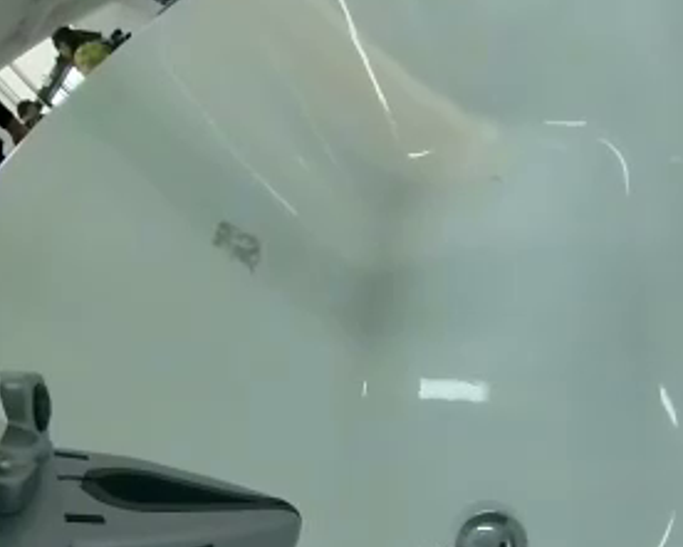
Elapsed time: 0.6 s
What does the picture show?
A grey gripper is over a smooth, shiny white basin that looks like a bathtub, with a round metal fitting near the bottom edge.
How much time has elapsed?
0.6 s have elapsed.
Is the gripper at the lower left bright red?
No, it's grey.
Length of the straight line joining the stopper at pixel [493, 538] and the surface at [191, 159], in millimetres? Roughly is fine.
505 mm.
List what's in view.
White basin, round metal fitting, grey gripper, light reflections, background clutter.
